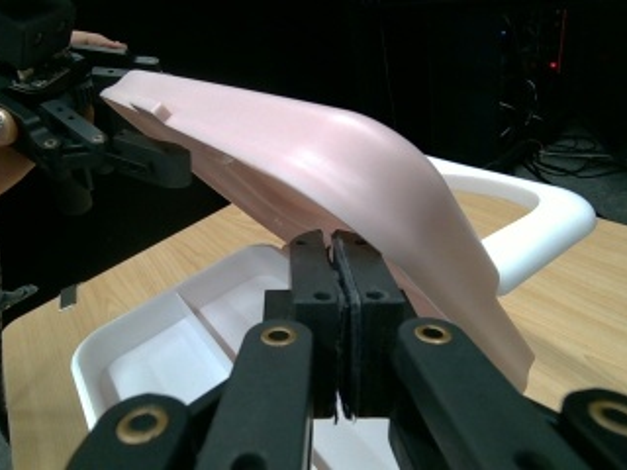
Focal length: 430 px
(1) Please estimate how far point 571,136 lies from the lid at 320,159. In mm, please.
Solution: 2216 millimeters
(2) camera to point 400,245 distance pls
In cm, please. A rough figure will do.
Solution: 10 centimeters
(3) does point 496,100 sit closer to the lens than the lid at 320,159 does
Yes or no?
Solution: no
